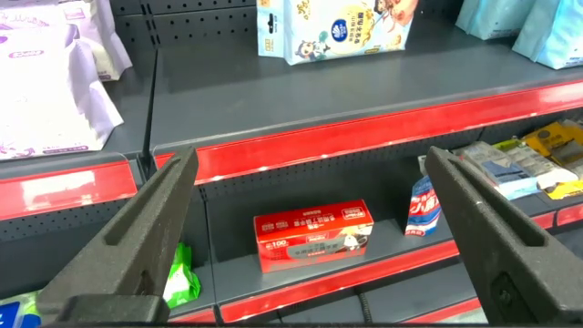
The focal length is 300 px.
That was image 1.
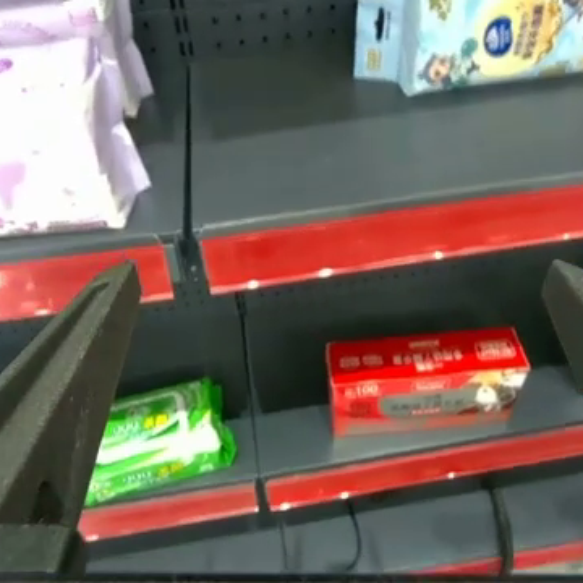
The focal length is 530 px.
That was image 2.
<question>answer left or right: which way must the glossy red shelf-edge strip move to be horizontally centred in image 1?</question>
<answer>right</answer>
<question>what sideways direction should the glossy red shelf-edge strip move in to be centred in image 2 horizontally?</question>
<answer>left</answer>
